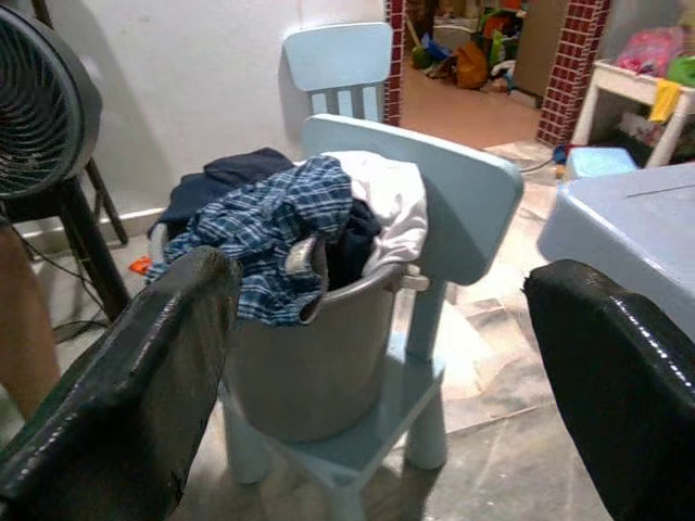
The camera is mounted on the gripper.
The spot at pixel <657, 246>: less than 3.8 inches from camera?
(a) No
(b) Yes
(a) No
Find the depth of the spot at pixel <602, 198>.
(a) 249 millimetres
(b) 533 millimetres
(a) 249 millimetres
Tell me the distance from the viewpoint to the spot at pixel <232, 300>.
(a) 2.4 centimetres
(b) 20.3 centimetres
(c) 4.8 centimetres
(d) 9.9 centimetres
(d) 9.9 centimetres
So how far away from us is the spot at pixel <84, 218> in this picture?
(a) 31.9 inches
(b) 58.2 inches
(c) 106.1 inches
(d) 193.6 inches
(a) 31.9 inches
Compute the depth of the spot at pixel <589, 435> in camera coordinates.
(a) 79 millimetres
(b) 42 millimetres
(a) 79 millimetres
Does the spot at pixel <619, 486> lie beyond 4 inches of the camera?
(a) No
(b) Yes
(a) No
